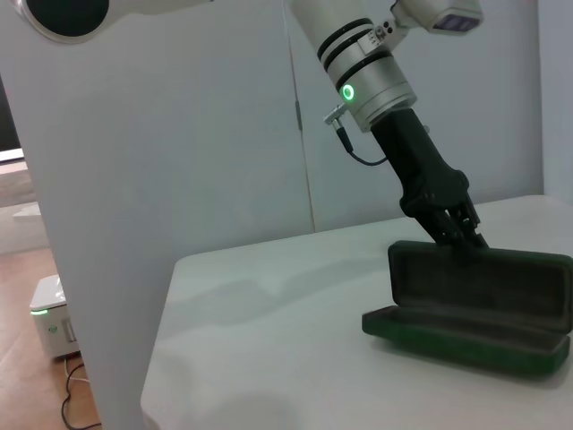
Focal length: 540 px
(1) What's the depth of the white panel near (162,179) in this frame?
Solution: about 76.0 centimeters
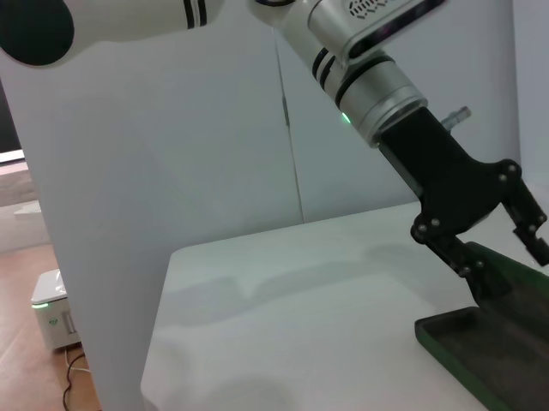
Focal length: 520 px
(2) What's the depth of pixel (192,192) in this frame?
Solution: about 78.1 centimeters
